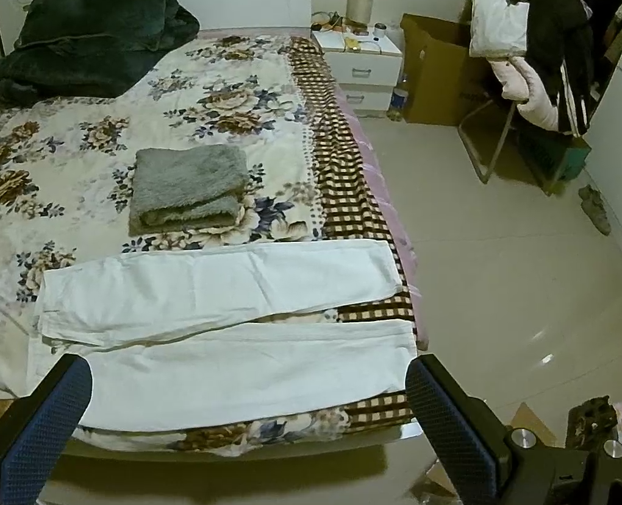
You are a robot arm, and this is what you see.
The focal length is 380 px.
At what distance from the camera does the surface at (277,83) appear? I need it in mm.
1299 millimeters

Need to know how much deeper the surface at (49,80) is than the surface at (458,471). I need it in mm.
1001 millimeters

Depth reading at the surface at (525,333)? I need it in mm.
1345 millimeters

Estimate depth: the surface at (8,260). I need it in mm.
720 millimeters

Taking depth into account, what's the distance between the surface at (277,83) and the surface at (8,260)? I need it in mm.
1089 millimeters

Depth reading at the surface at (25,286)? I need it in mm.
691 millimeters

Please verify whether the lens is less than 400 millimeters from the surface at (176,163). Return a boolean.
false

